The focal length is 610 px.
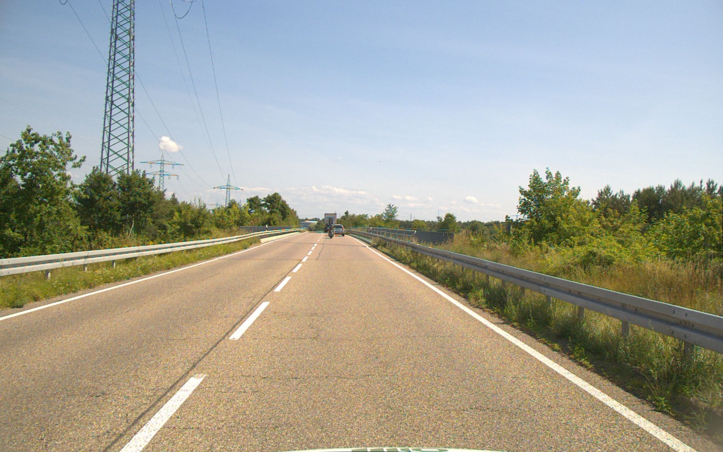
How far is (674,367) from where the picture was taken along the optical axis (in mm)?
6002

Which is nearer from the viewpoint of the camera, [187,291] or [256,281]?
[187,291]

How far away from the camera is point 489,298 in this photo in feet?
39.0

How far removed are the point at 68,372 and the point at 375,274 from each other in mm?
13630

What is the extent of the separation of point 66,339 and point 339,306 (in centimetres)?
506

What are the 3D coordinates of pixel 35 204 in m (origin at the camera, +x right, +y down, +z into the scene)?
(-13.84, -0.70, 25.39)

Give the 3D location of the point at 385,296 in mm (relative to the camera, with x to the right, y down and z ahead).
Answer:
(409, 1559, 13476)

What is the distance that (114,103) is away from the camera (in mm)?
64357

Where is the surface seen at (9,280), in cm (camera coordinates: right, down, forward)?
(-693, 107, 1178)

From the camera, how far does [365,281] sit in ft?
54.8

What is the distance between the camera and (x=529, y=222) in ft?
101

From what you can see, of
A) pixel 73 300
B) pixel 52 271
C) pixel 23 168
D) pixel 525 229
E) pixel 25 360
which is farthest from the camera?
pixel 525 229

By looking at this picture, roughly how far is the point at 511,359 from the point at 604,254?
10962mm

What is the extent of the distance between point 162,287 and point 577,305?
10135 mm

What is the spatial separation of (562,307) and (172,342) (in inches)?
223

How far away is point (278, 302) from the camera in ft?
40.1

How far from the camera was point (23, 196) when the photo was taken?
918 inches

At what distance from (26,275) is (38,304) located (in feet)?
3.09

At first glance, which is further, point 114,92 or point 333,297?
point 114,92

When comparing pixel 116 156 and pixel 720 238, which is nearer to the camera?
pixel 720 238

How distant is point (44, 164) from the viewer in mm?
23309

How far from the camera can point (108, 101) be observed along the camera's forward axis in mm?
62114

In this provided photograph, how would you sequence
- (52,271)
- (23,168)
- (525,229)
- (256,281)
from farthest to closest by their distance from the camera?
(525,229), (23,168), (256,281), (52,271)
